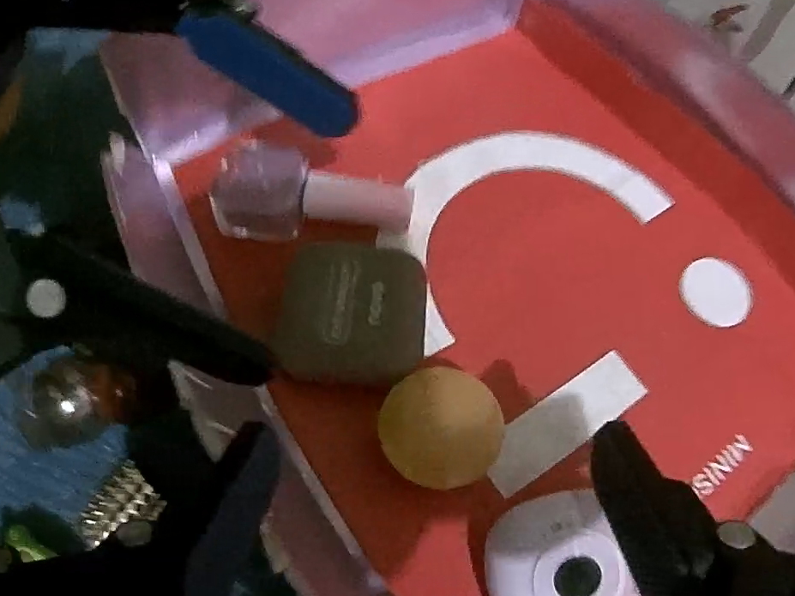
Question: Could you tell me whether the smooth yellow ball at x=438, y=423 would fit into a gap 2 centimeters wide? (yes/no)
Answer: no

